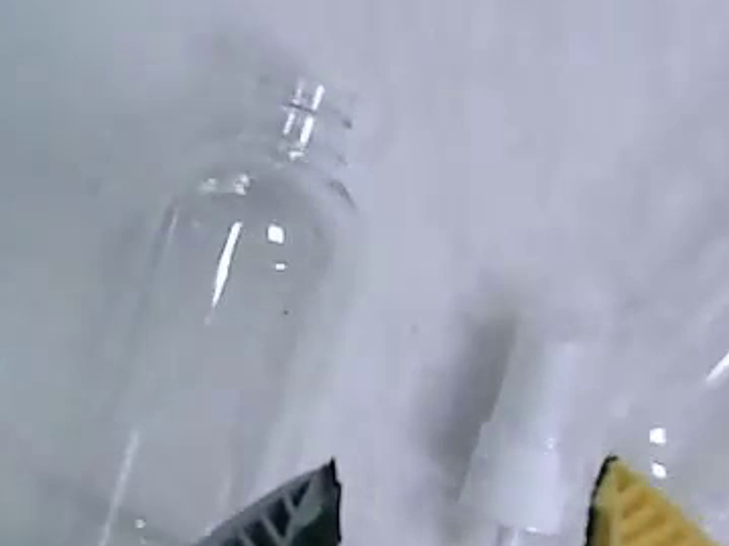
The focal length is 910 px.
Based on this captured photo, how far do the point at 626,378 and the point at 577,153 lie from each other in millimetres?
49

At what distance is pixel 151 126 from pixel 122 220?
22mm

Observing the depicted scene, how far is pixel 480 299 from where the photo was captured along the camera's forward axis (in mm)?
197

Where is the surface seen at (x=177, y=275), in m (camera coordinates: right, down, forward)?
(-0.042, 0.001, 0.209)

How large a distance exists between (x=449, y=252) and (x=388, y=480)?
52mm

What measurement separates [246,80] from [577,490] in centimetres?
11.5

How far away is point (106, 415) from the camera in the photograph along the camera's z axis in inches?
8.36

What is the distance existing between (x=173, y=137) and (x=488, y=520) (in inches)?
4.32

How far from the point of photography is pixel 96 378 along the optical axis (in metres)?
0.212

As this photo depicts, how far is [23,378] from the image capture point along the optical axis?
215 mm

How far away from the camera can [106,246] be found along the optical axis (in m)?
0.211

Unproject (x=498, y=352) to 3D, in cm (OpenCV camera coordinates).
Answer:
(2.9, 1.7, 19.7)

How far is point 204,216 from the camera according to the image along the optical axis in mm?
207

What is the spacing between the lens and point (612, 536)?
115 millimetres

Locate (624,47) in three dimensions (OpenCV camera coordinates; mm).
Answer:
(54, -46, 192)

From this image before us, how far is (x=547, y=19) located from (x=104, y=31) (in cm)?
9.6

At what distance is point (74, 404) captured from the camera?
21.3cm

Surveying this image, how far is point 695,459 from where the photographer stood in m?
0.190
